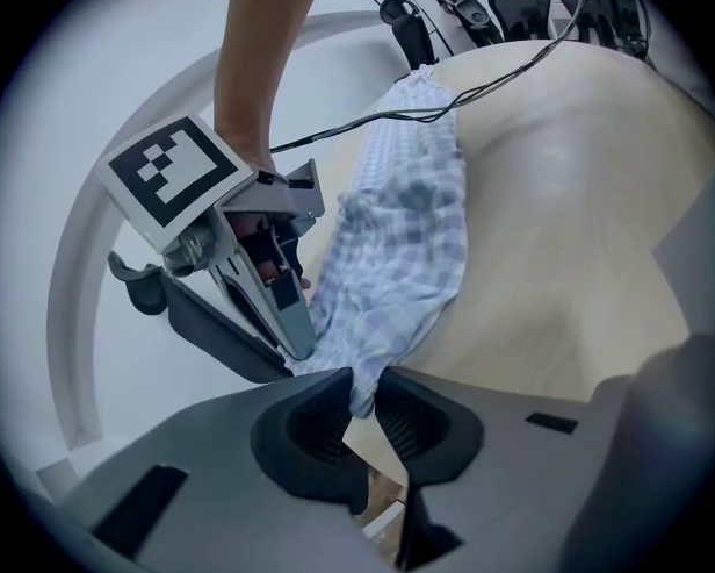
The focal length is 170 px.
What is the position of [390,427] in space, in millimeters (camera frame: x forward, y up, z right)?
(84, -80, 18)

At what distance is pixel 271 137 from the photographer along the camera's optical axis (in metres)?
0.657

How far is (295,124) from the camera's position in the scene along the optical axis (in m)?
0.710

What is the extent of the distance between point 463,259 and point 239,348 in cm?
44.8

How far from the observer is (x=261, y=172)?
0.087 metres

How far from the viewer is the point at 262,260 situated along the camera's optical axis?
4.15 inches

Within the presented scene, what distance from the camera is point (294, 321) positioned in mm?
116

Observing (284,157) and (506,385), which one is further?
(284,157)

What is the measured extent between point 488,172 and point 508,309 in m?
0.121

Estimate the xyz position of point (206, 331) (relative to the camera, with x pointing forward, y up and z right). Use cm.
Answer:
(32.8, -10.5, -34.6)

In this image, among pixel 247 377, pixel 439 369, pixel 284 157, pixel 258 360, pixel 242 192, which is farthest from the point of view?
pixel 284 157

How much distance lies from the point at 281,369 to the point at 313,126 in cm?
116.4

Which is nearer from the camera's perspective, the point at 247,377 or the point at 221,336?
the point at 221,336

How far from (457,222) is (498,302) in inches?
2.70

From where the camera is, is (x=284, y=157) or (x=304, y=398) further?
(x=284, y=157)

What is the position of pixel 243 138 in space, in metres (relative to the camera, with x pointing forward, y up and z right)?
(0.094, 0.109, -0.087)

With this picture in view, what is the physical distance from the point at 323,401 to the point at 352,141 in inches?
21.71

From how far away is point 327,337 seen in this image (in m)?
0.143

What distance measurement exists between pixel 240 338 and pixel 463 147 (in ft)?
1.599

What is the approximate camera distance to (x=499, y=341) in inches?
3.29

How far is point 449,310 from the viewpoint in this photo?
11.1 centimetres

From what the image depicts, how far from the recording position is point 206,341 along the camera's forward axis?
38.8 centimetres

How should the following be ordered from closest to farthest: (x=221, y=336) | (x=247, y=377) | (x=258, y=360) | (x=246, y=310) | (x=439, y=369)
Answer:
1. (x=439, y=369)
2. (x=246, y=310)
3. (x=221, y=336)
4. (x=258, y=360)
5. (x=247, y=377)
